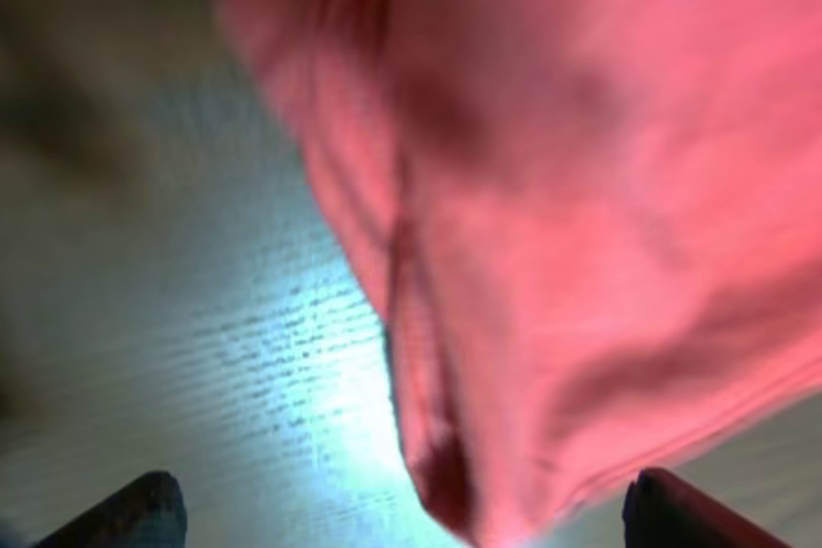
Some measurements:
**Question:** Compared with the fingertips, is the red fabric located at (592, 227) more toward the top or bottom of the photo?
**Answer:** Top

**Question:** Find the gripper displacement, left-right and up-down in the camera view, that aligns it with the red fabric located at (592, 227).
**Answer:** Right by 4.5 cm; up by 2.0 cm

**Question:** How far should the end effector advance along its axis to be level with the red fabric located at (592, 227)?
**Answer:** Roughly 6.8 cm

